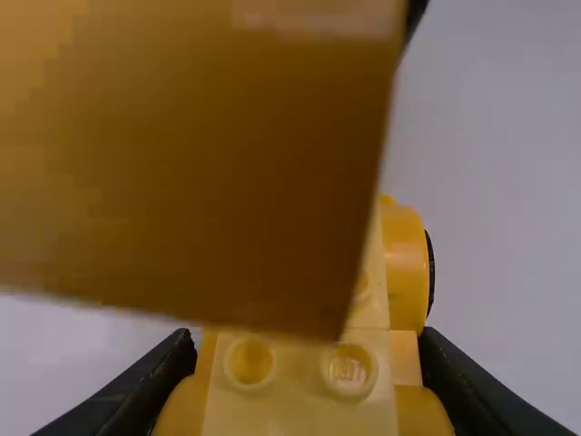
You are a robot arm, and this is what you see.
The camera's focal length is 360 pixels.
Estimate the camera's range to point x=314, y=370.
Around 63 mm.
Which object lies further away from the lens, point x=10, y=314 or point x=465, y=14?
It would be point x=465, y=14.
Please report the distance between the lens and point x=418, y=180.
Close to 137 mm.
Relative to the camera, is point x=505, y=325 nearer than point x=155, y=388? (yes/no)
No
